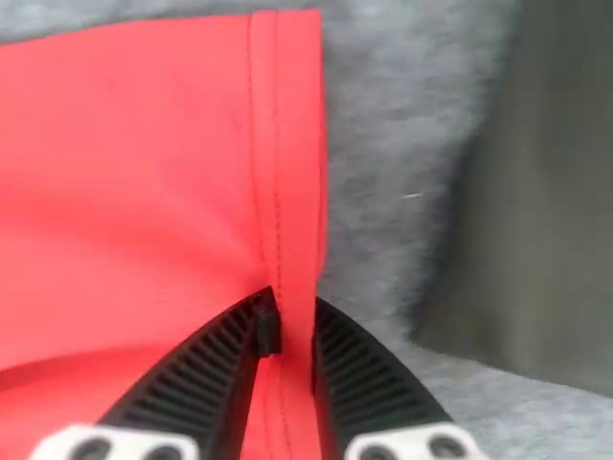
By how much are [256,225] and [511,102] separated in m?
0.08

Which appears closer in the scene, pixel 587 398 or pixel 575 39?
pixel 575 39

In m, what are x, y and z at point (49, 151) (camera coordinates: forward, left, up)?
(0.124, 0.076, 0.022)

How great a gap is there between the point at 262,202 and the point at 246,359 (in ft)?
0.14

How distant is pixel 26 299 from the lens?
133mm

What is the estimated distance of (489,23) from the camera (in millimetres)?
126

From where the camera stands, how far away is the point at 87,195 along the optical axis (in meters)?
0.13

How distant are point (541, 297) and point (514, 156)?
0.04 m

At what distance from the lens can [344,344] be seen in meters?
0.11

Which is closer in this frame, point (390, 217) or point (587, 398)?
point (390, 217)

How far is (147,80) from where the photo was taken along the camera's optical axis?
12.2 cm

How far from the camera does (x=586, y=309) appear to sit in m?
0.13

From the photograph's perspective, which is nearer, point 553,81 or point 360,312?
point 553,81

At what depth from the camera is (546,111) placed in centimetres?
12.4

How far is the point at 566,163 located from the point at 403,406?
3.41 inches

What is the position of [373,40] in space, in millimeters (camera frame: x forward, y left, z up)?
(127, -17, 55)

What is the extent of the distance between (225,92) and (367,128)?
0.04m

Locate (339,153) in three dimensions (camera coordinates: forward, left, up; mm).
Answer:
(134, -7, 24)

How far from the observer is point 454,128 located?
13.4cm

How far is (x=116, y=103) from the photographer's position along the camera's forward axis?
12.3 cm

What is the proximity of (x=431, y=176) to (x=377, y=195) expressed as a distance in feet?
0.06
